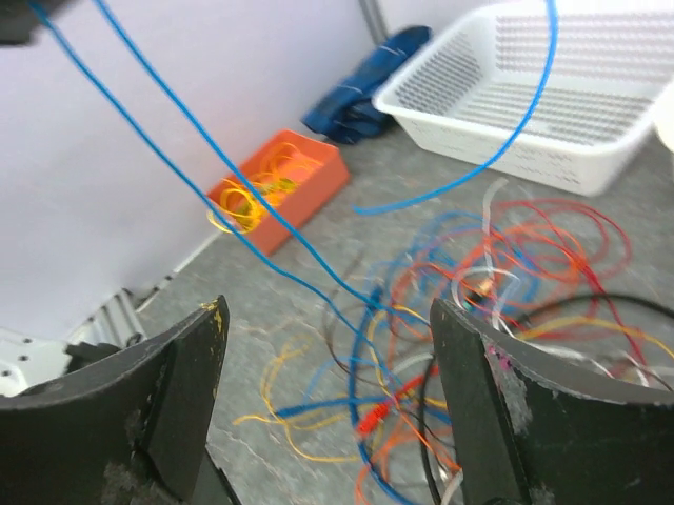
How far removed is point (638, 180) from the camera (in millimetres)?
458

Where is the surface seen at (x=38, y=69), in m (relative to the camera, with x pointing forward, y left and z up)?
(0.575, 0.419, 0.259)

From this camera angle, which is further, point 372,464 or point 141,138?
point 141,138

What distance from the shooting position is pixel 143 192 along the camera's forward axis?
72.2cm

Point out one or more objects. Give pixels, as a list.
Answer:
- blue cable (314, 253)

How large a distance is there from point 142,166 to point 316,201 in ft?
1.027

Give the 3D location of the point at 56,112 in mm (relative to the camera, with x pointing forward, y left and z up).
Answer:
(605, 414, 210)

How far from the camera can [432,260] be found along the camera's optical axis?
0.509 meters

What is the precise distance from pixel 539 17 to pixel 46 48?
697mm

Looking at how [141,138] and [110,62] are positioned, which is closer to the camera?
[110,62]

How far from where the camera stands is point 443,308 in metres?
0.134

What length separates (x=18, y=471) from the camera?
54mm

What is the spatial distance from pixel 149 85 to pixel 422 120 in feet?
1.468

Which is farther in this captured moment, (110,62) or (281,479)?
(110,62)

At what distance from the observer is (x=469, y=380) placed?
10.8 centimetres

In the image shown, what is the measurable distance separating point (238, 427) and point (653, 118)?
0.530 m

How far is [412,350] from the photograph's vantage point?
0.443m

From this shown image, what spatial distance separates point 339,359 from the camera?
47.6 centimetres
